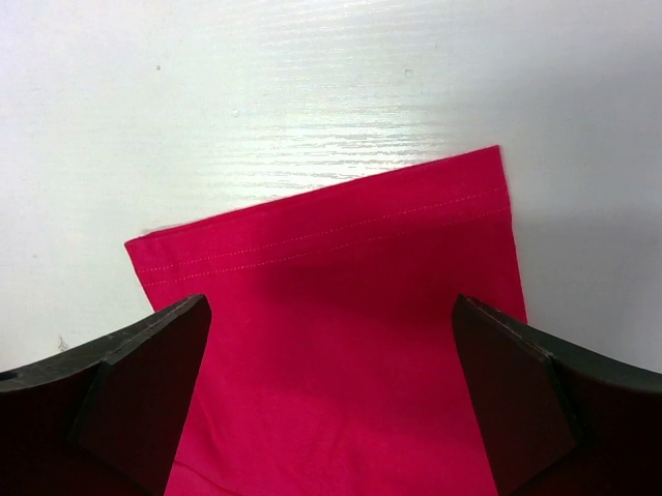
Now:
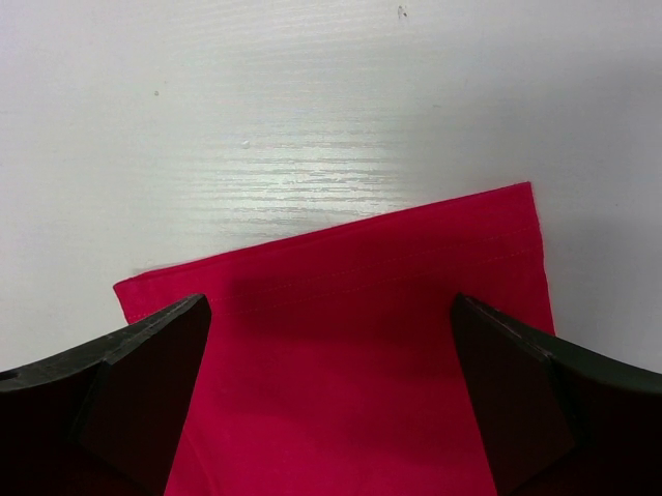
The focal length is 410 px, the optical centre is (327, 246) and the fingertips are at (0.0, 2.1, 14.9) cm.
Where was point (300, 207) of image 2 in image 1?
[285, 171]
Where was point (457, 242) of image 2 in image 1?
[429, 203]
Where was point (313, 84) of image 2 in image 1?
[294, 54]
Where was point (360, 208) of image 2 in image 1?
[338, 171]
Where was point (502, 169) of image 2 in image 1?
[473, 133]
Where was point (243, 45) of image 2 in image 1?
[233, 19]
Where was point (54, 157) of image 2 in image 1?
[74, 129]
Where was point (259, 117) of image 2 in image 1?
[247, 87]
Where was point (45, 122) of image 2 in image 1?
[66, 97]
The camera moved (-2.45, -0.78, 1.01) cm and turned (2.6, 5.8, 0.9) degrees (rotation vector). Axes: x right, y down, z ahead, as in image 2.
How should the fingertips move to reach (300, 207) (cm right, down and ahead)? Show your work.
Same point in image 1: (285, 171)
Lens distortion: small
Corrected for the turn = (285, 171) rotated by (-2.6, -5.8, -0.9) degrees = (242, 190)
Disparity in x = 242 - 300 = -58 px
Pixels from centre = 242 - 327 = -85 px
Depth = (focal length · move right - pixels from centre · move ahead) / disparity = (410 · (-2.45) - (-85) · 1.01) / (-58) = (-1004.5 - (-85.85)) / (-58) = -918.65 / (-58) = 15.8 cm
Right of the camera = (x - centre x) · depth / focal length = (300 - 327) · 15.8 / 410 = -1.0 cm
Down from the camera = (y - centre y) · depth / focal length = (207 - 246) · 15.8 / 410 = -1.5 cm
From the fingertips = (right, down, depth) - fingertips = (-1.0, -1.5, 15.8) - (0.0, 2.1, 14.9) = (-1.0, -3.6, 0.9) cm
Between the fingers? no
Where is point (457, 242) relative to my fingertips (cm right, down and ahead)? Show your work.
Same point in image 1: (429, 203)
Lens distortion: small
Corrected for the turn = (429, 203) rotated by (-2.6, -5.8, -0.9) degrees = (385, 221)
Disparity in x = 385 - 457 = -72 px
Pixels from centre = 385 - 327 = 58 px
Depth = (focal length · move right - pixels from centre · move ahead) / disparity = (410 · (-2.45) - 58 · 1.01) / (-72) = (-1004.5 - 58.58) / (-72) = -1063.08 / (-72) = 14.8 cm
Right of the camera = (x - centre x) · depth / focal length = (457 - 327) · 14.8 / 410 = 4.7 cm
Down from the camera = (y - centre y) · depth / focal length = (242 - 246) · 14.8 / 410 = -0.1 cm
From the fingertips = (right, down, depth) - fingertips = (4.7, -0.1, 14.8) - (0.0, 2.1, 14.9) = (4.7, -2.2, -0.1) cm
Between the fingers? no
